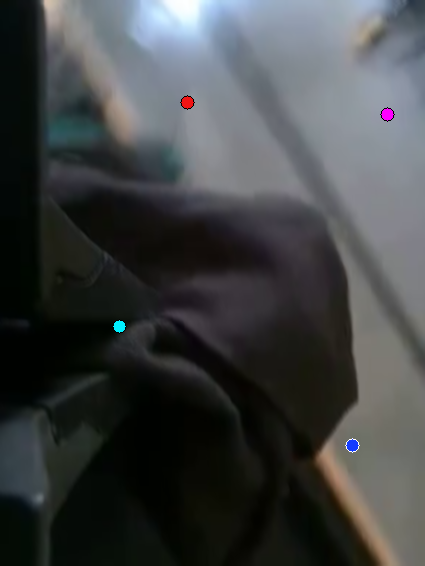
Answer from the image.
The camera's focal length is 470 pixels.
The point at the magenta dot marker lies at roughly 2.2 m from the camera.
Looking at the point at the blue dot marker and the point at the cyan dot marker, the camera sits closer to the point at the cyan dot marker.
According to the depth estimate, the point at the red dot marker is 1.6 m from the camera.
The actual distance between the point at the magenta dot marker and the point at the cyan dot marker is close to 2.4 m.
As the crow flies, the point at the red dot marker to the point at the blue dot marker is 1.2 m.
